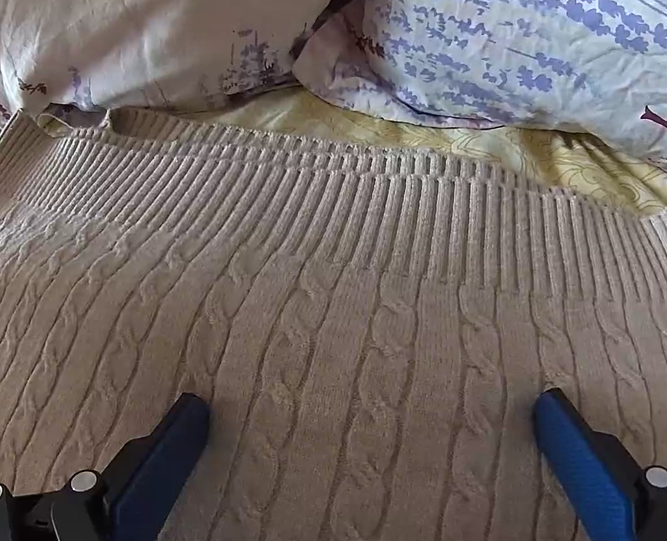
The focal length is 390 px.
Prompt: How far off is point 449,418 from whoever took this picture? I need it in cm.
Response: The camera is 10.1 centimetres from point 449,418.

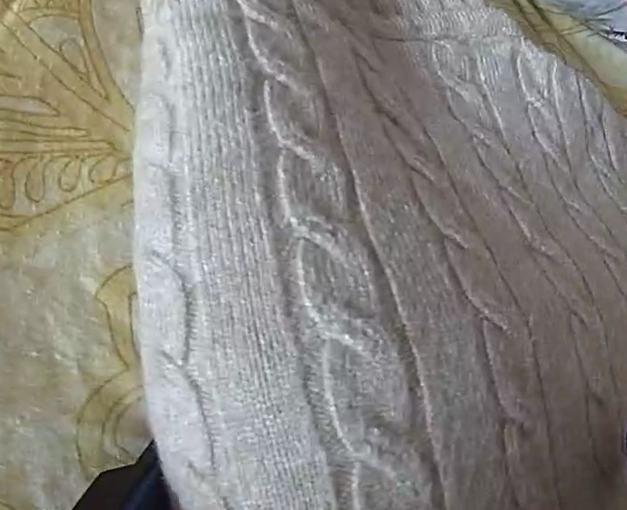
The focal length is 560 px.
Prompt: How far off is point 170,507 from whoever took this picture? I need it in cm.
Response: The camera is 9.1 centimetres from point 170,507.

